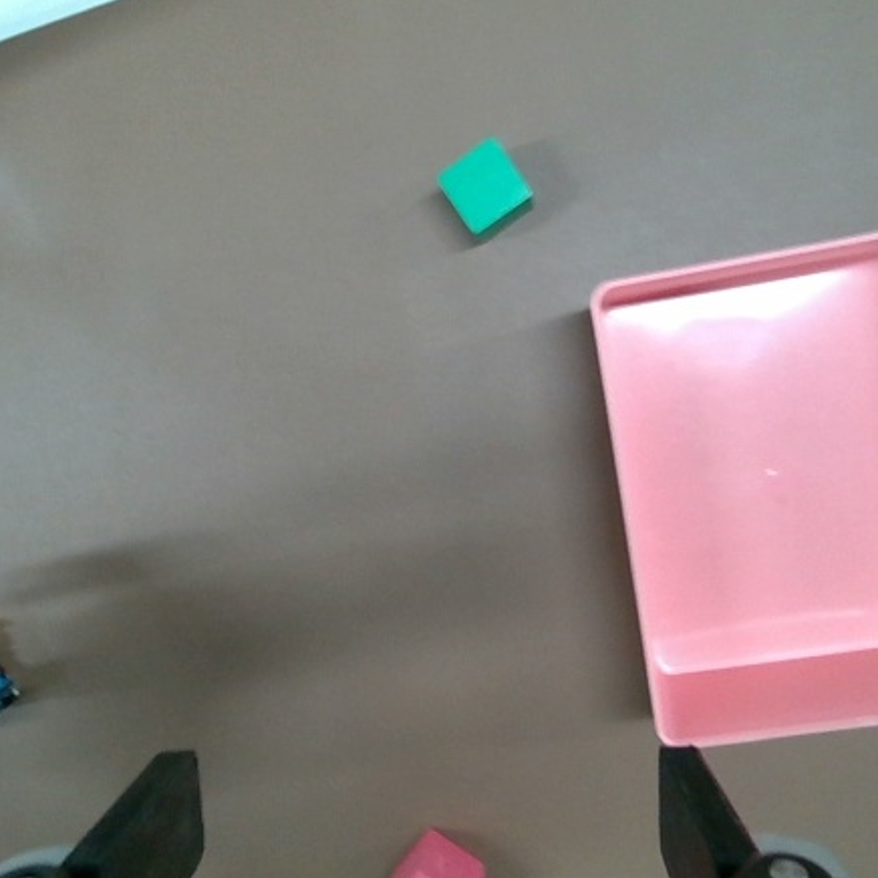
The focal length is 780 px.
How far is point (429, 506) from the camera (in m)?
0.636
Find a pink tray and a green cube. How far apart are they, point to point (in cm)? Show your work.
Pink tray: pixel (806, 405), depth ~ 59.1 cm
Green cube: pixel (484, 184), depth ~ 54.2 cm
Difference across the image ~ 28.8 cm
Depth difference = 59.1 - 54.2 = 4.9 cm
Distance = sqrt(difference across the image**2 + depth difference**2) = sqrt(28.8**2 + 4.9**2) = 29.2 cm
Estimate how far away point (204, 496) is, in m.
0.654
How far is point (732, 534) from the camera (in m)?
0.614
